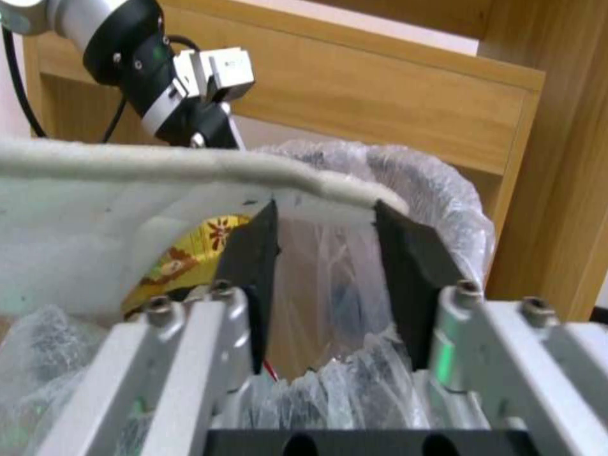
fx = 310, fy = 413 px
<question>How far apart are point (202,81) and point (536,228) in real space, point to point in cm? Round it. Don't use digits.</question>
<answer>Forty-six centimetres.</answer>
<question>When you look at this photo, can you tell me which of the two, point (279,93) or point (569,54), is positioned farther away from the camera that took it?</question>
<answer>Point (569,54).</answer>
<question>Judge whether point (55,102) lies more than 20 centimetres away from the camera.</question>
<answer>Yes.</answer>
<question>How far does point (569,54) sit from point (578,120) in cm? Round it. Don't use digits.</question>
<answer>Eight centimetres.</answer>
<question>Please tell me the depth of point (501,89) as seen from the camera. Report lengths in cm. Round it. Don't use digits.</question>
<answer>Thirty-four centimetres.</answer>
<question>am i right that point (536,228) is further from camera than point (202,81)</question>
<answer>Yes.</answer>
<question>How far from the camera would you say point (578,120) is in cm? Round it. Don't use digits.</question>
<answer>Thirty-eight centimetres.</answer>
